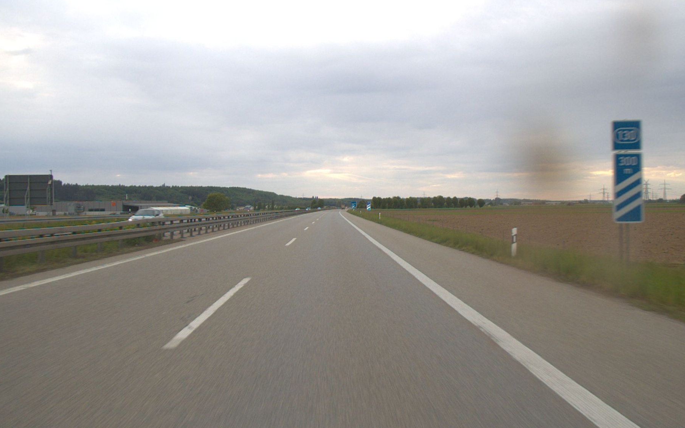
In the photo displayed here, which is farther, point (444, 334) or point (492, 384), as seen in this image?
point (444, 334)

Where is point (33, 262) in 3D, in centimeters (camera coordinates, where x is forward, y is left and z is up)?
(1605, 805, -121)

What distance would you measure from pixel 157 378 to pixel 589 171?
1124 cm

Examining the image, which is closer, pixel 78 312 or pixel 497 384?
pixel 497 384

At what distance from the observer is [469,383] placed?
5426 mm

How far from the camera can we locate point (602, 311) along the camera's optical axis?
949 centimetres

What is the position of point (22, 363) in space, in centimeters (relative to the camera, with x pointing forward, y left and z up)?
(597, 309, -138)

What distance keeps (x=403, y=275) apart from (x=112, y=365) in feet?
29.3

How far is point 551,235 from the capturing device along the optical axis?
2503 inches

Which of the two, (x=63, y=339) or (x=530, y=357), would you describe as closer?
(x=530, y=357)

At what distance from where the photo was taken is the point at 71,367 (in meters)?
5.91

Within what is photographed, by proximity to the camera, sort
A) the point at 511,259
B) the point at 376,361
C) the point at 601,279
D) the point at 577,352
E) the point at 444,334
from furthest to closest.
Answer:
the point at 511,259, the point at 601,279, the point at 444,334, the point at 577,352, the point at 376,361

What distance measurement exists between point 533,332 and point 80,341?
5.40m

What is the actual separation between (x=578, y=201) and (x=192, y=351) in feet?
33.5

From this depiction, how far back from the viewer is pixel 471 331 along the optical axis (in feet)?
25.4

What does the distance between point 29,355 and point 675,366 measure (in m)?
6.55

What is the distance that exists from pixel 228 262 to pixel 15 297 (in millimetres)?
7023

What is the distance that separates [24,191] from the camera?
50.8 meters

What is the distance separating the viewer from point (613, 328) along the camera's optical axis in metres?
8.07

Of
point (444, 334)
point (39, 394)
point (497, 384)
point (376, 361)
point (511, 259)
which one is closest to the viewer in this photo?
point (39, 394)

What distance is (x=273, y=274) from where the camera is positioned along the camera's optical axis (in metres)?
14.0

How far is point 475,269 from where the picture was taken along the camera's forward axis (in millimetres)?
15830

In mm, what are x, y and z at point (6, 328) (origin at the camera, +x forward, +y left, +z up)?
(7692, 4193, -1364)
